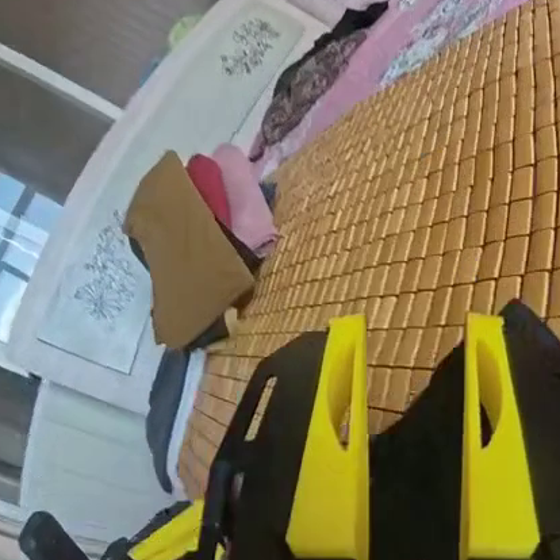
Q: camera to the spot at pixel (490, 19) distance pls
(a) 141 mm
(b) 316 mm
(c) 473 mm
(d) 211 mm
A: c
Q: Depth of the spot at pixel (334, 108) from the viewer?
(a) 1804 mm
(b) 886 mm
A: b
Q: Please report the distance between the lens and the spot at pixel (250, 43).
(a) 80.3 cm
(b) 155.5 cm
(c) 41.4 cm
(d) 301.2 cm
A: b
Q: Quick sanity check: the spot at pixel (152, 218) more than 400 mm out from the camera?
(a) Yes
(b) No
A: a
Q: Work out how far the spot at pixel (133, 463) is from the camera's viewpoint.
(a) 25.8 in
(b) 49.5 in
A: b
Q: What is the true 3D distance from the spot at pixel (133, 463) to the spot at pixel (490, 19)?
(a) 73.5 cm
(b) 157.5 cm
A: b
